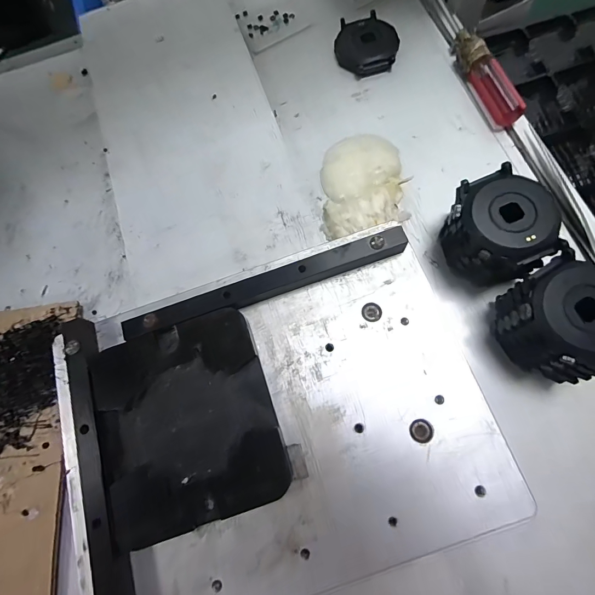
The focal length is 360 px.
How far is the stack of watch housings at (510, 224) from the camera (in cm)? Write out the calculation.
Opposite edges: (443, 252), (556, 203)
Actual span: about 7.2 cm
Apparent span = sqrt((556 - 443)^2 + (252 - 203)^2) = 123 px
Distance from the camera = focal length * actual span / apparent span = 360 * 7.2 / 123 = 21.1 cm
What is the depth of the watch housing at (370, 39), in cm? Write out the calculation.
Opposite edges: (371, 10), (371, 76)
Actual span: about 5.2 cm
Apparent span = 76 - 10 = 66 px
Distance from the camera = focal length * actual span / apparent span = 360 * 5.2 / 66 = 28.4 cm
